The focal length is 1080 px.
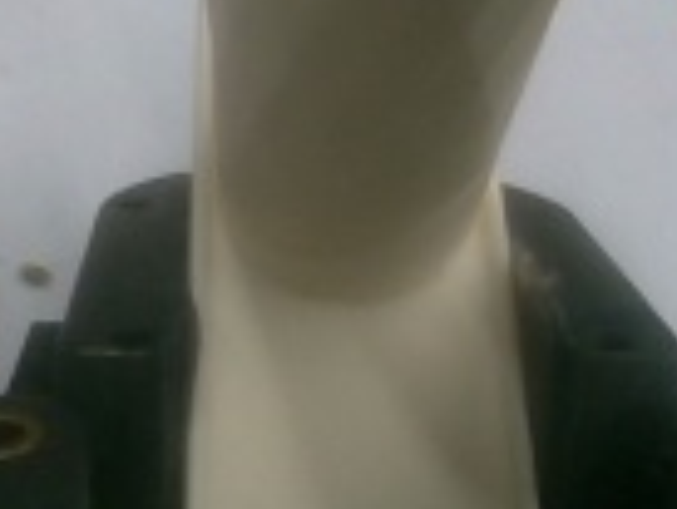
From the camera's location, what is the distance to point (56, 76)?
24.8 cm

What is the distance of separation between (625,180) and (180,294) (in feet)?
0.855

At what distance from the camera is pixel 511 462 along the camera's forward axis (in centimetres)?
8.4

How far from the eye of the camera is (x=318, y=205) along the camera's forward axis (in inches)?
3.57

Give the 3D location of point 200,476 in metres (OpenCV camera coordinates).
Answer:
(-0.011, 0.017, 0.082)

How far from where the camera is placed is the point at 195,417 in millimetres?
85

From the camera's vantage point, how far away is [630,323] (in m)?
0.084

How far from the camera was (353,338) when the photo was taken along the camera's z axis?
0.090 metres

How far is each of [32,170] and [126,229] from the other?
0.143 m

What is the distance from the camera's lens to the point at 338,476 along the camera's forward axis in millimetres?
83

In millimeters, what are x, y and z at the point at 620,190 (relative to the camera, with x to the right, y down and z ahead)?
(82, -19, 323)

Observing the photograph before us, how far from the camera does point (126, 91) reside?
0.255 meters

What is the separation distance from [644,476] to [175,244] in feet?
0.138

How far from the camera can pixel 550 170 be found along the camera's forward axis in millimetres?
313

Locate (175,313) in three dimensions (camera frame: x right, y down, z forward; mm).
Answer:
(-13, 5, 83)
